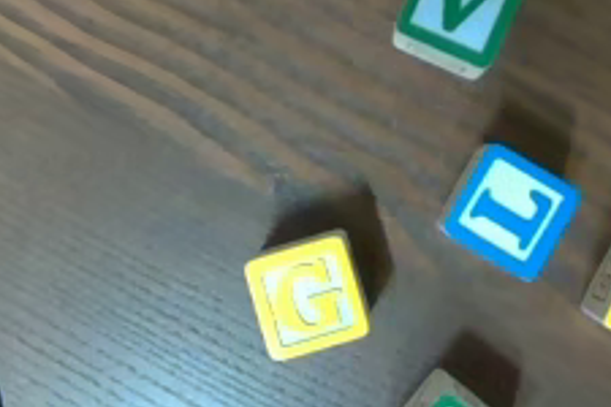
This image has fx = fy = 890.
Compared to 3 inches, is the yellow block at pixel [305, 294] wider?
No
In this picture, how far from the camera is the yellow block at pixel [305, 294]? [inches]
Approximately 10.0 inches.
